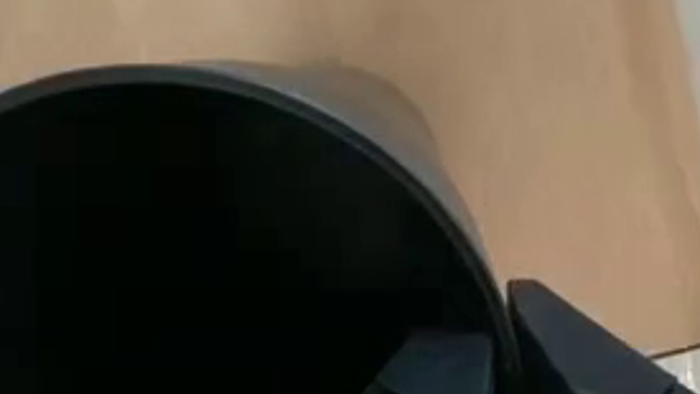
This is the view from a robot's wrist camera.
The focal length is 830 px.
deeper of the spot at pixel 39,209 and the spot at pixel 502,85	The spot at pixel 502,85.
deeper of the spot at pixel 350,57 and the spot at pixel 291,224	The spot at pixel 350,57.
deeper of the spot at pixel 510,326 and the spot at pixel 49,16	The spot at pixel 49,16.
